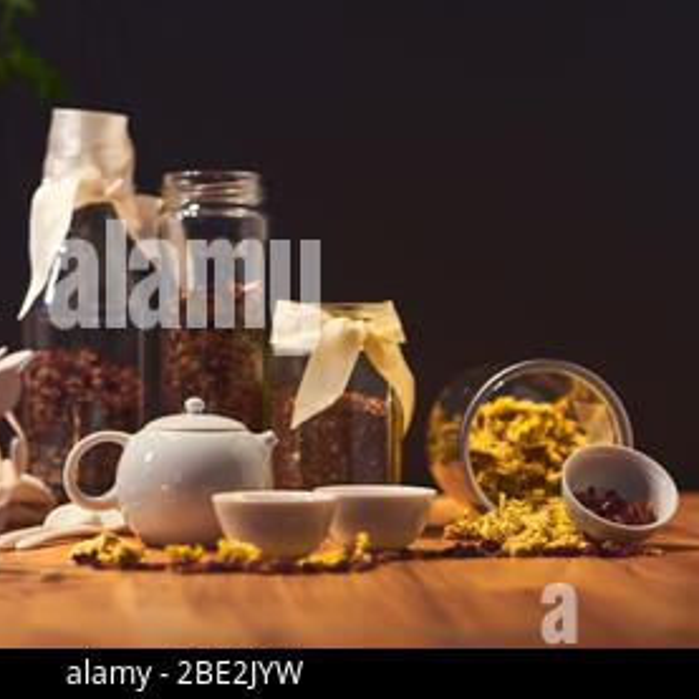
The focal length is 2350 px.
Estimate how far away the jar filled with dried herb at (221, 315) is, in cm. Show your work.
Opposite edges: (215, 170), (215, 412)
Real size ~ 15.5 cm
Size in the image = 412 - 170 = 242 px
Distance from the camera = focal length * real size / size in the image = 2350 * 15.5 / 242 = 150.5 cm
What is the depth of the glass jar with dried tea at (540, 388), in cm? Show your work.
Opposite edges: (430, 472), (614, 390)
Real size ~ 13.2 cm
Size in the image = sqrt((614 - 430)**2 + (472 - 390)**2) = 201 px
Distance from the camera = focal length * real size / size in the image = 2350 * 13.2 / 201 = 154.3 cm
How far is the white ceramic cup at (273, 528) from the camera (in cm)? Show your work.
Opposite edges: (213, 510), (335, 510)
Real size ~ 6.8 cm
Size in the image = 335 - 213 = 122 px
Distance from the camera = focal length * real size / size in the image = 2350 * 6.8 / 122 = 131.0 cm
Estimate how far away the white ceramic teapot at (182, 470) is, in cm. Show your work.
Opposite edges: (62, 472), (273, 472)
Real size ~ 12.4 cm
Size in the image = 273 - 62 = 211 px
Distance from the camera = focal length * real size / size in the image = 2350 * 12.4 / 211 = 138.1 cm
